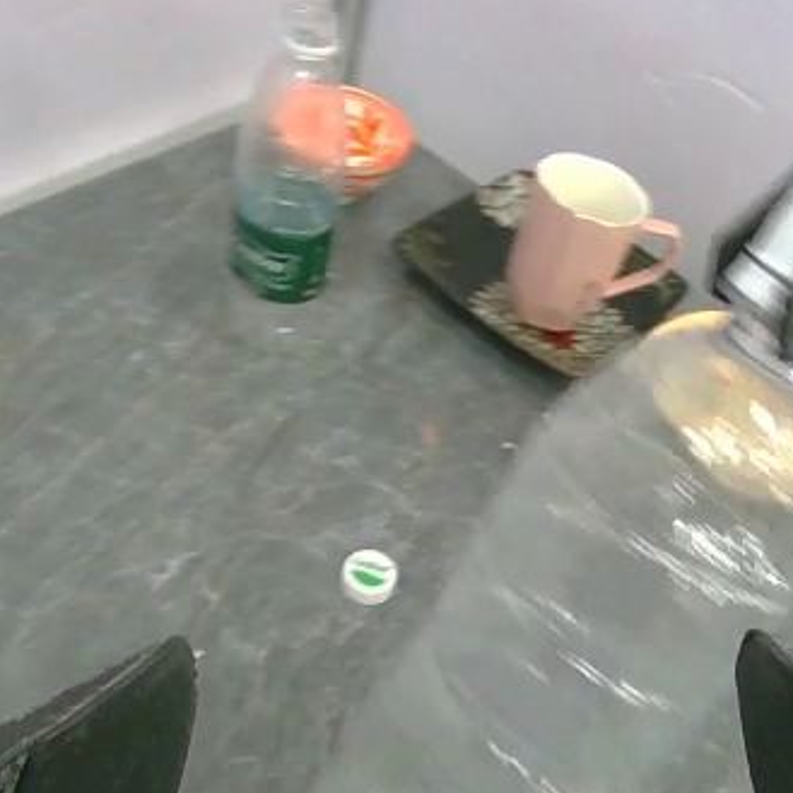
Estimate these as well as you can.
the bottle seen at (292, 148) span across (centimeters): 6
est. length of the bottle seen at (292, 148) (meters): 0.17
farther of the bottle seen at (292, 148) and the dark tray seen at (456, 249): dark tray
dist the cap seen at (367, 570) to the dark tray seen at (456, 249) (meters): 0.32
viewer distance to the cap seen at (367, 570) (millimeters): 560
